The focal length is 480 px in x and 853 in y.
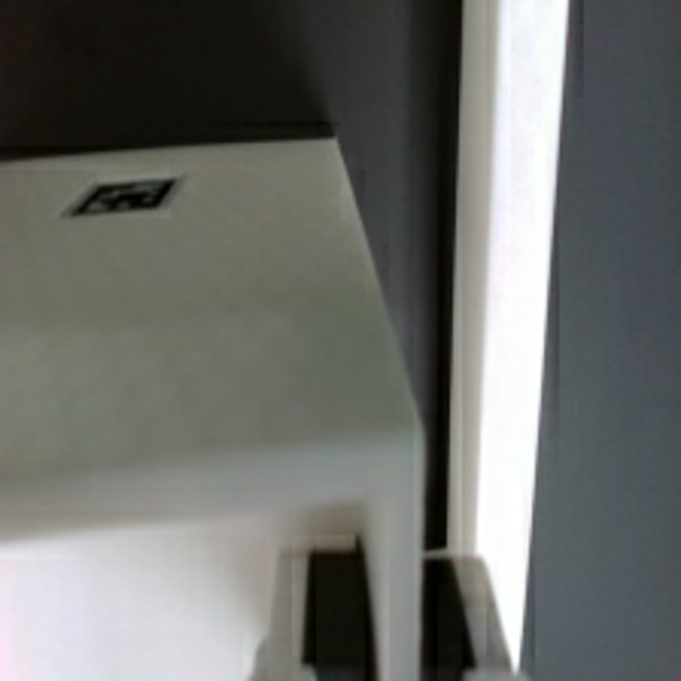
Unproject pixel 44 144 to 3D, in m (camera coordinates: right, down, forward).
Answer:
(-0.098, -0.035, 0.156)

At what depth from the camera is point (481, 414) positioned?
0.160 meters

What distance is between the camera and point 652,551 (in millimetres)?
219

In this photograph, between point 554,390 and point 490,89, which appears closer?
point 490,89

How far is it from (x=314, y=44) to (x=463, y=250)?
2.56 inches

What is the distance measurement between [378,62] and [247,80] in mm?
44

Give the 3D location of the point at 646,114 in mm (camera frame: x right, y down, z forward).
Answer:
(110, -46, 176)

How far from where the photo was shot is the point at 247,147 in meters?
0.162

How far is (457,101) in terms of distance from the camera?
168mm

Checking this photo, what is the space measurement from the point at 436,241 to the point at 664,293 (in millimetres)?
95

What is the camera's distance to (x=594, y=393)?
19.8 centimetres

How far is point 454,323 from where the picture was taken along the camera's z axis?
182 mm

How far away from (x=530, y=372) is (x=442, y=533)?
6.4cm

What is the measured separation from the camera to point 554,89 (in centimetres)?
14.1

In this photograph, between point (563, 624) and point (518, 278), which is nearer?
point (518, 278)

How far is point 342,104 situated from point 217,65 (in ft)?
0.136

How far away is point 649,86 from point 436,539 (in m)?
0.126

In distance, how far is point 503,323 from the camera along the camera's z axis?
0.154m

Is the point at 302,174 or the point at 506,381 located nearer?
the point at 302,174

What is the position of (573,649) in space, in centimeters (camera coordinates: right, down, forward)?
(10.6, 8.2, 22.5)

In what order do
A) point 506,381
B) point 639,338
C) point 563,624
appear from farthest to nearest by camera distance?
point 563,624
point 639,338
point 506,381

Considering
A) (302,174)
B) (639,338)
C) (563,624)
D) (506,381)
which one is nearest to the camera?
(302,174)

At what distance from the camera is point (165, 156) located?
0.513 feet
